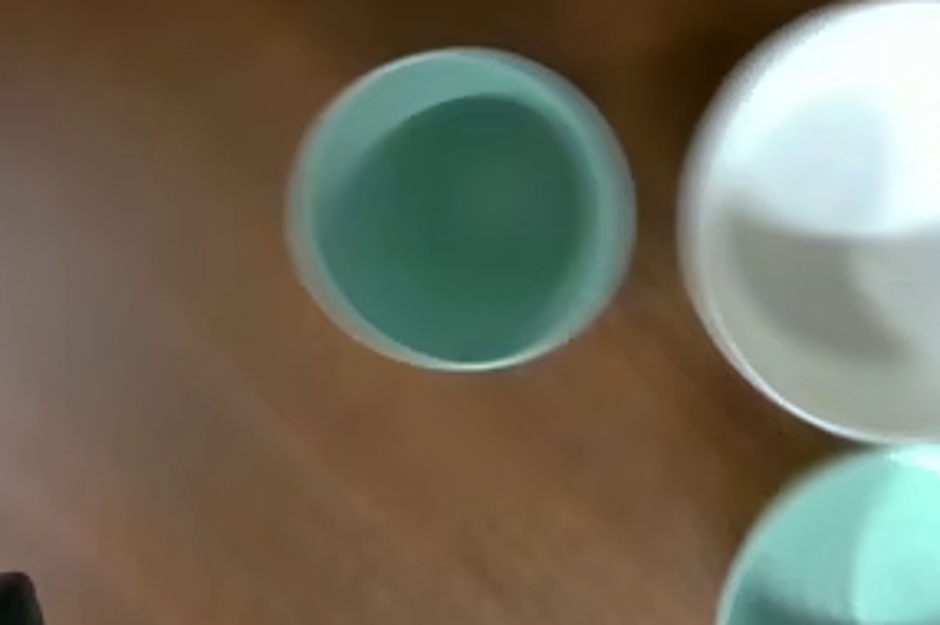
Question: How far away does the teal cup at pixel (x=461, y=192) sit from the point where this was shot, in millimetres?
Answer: 336 mm or so.

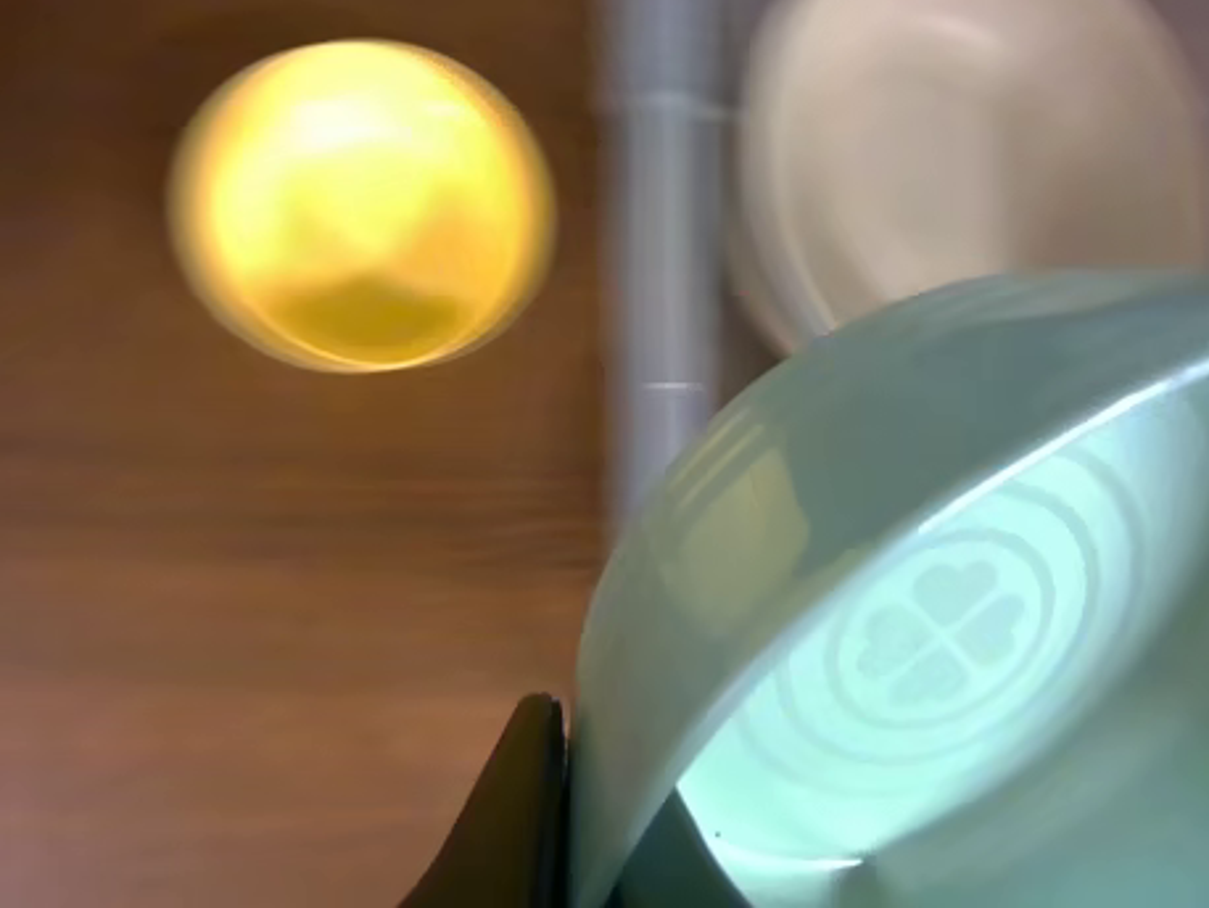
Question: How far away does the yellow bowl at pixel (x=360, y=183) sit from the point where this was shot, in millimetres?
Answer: 346 mm or so.

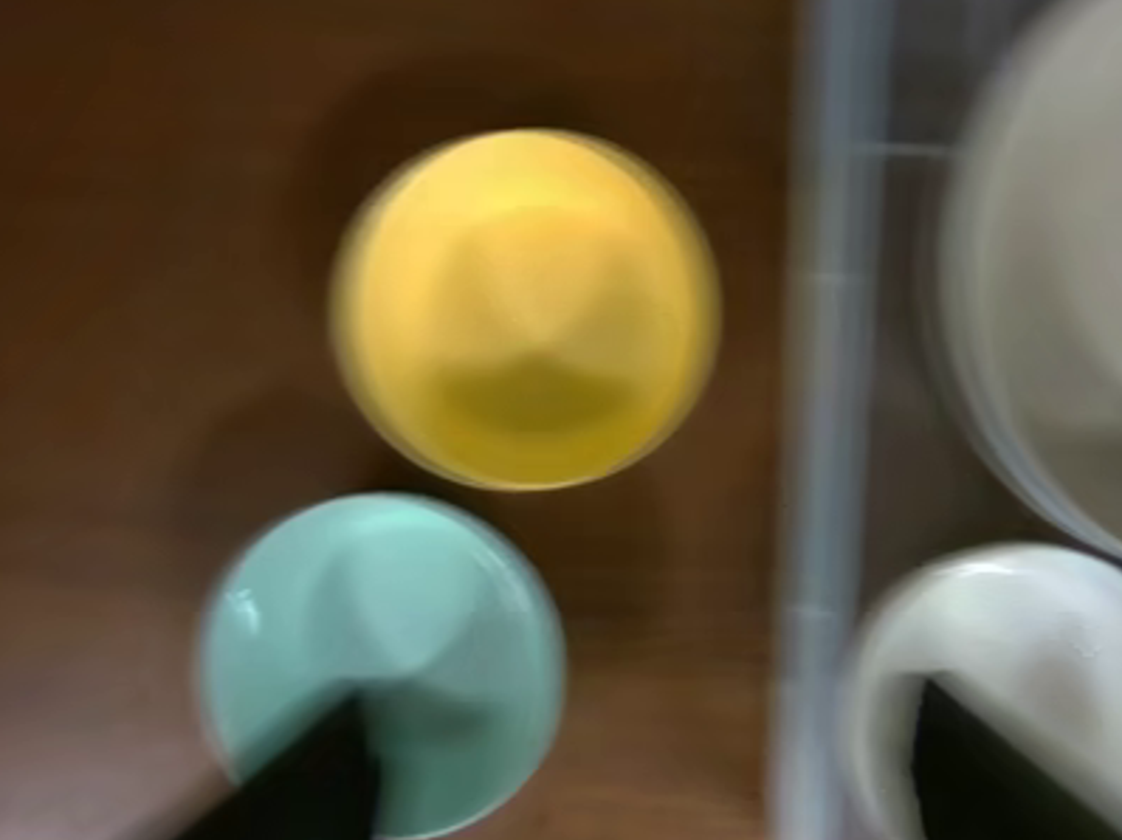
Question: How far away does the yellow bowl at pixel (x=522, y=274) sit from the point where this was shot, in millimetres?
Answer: 349 mm or so.

